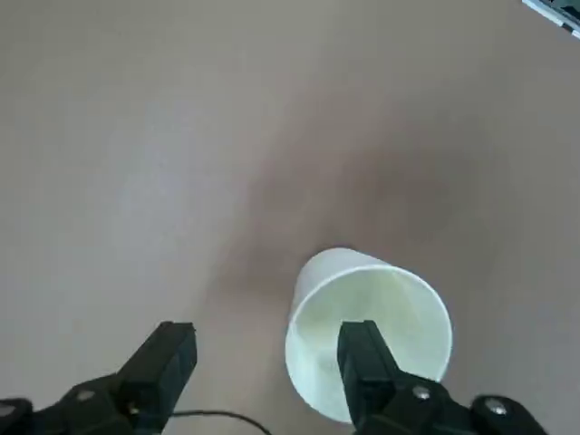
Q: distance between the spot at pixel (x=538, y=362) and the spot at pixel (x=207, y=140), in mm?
My estimate is 282 millimeters.
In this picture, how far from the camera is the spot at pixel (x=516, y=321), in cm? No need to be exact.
Around 25 centimeters.
